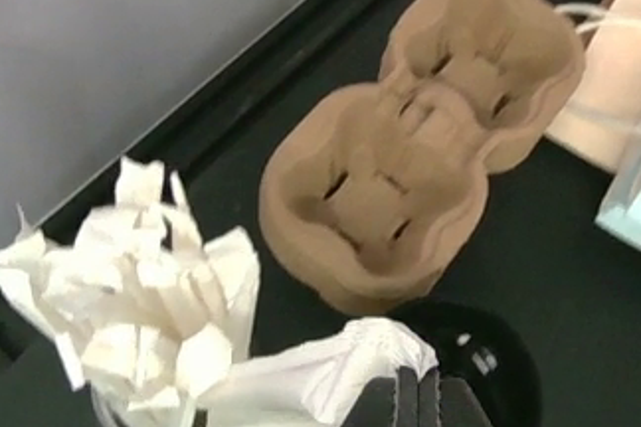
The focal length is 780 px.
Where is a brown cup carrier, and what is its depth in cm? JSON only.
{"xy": [374, 190], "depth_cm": 44.1}
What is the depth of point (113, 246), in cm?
23.0
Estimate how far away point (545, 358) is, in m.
0.46
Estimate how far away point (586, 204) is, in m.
0.51
